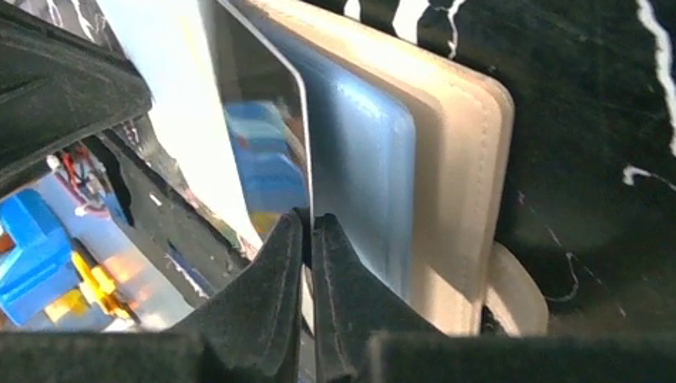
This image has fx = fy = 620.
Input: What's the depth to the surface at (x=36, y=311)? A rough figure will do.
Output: 81 centimeters, roughly.
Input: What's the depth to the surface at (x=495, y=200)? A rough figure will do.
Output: 12 centimeters, roughly.
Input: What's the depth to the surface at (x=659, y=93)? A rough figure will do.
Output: 8 centimeters, roughly.
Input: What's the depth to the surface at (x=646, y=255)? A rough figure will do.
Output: 10 centimeters, roughly.
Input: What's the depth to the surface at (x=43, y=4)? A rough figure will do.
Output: 28 centimeters, roughly.
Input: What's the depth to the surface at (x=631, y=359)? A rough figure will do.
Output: 3 centimeters, roughly.
